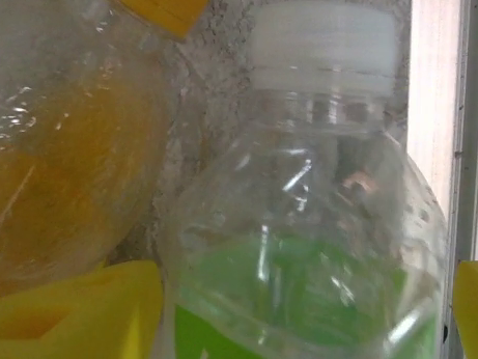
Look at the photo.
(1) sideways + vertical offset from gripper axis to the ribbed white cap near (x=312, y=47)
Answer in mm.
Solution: It's 2 mm right and 43 mm up in the gripper's frame.
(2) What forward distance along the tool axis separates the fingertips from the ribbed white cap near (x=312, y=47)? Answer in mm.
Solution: 49 mm in the pointing direction.
